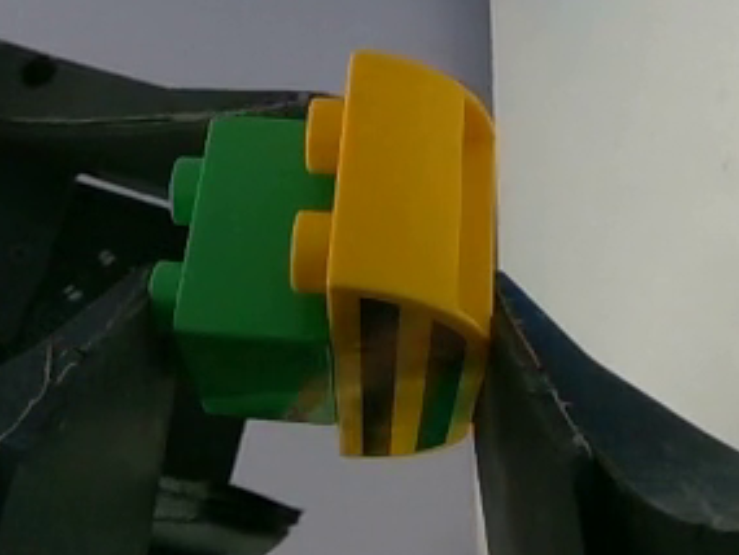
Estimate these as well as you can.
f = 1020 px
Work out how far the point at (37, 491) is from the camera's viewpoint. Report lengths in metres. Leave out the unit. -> 0.087
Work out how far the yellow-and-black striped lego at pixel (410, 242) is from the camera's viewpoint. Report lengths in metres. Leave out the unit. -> 0.112
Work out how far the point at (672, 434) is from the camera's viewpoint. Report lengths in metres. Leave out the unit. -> 0.088
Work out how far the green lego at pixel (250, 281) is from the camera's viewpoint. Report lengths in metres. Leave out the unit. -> 0.121
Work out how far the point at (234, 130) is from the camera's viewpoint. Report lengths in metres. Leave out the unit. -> 0.127
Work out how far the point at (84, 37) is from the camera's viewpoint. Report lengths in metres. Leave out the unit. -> 0.729
